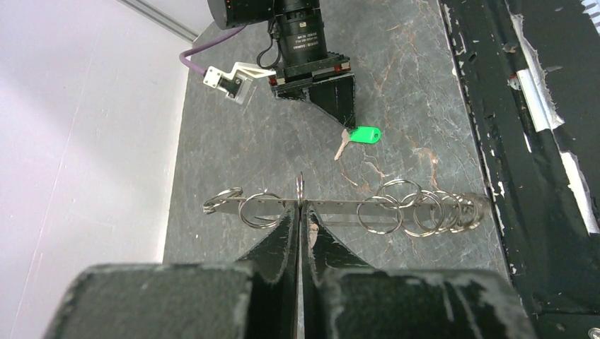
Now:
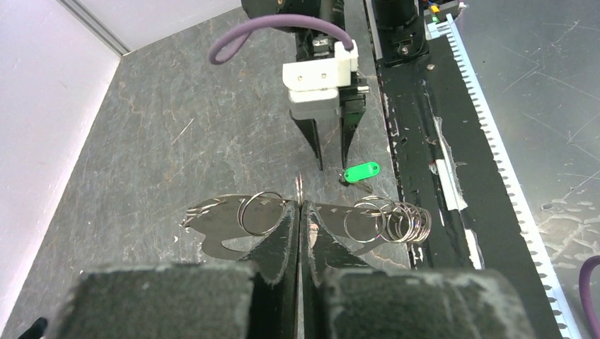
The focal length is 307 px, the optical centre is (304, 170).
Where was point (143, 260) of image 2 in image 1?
[237, 222]
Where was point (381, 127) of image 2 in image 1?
[443, 47]
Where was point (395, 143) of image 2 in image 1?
[461, 63]
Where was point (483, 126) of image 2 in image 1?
[588, 8]
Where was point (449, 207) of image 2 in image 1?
[538, 128]
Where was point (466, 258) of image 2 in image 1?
[564, 187]
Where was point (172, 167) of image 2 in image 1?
[246, 136]
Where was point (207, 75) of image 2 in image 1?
[261, 39]
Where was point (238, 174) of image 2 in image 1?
[301, 132]
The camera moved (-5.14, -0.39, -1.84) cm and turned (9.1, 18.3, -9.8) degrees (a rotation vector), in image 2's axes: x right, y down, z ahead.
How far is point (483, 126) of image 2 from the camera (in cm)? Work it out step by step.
Match in image 1: (588, 8)
Lens distortion: small
Corrected for the turn = (588, 8) rotated by (-9.1, -18.3, 9.8) degrees = (448, 121)
Parallax in x = 448 − 483 = -35 px
Pixels from centre = 448 − 304 = 144 px
Depth = (focal length × move right − pixels from centre × move ahead) ÷ parallax = (307 × (-5.14) − 144 × (-1.84)) ÷ (-35) = (-1577.98 − (-264.96)) ÷ (-35) = -1313.02 ÷ (-35) = 37.5 cm
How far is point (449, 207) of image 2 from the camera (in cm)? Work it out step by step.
Match in image 1: (538, 128)
Lens distortion: small
Corrected for the turn = (538, 128) rotated by (-9.1, -18.3, 9.8) degrees = (409, 206)
Parallax in x = 409 − 449 = -40 px
Pixels from centre = 409 − 304 = 105 px
Depth = (focal length × move right − pixels from centre × move ahead) ÷ parallax = (307 × (-5.14) − 105 × (-1.84)) ÷ (-40) = (-1577.98 − (-193.2)) ÷ (-40) = -1384.78 ÷ (-40) = 34.6 cm
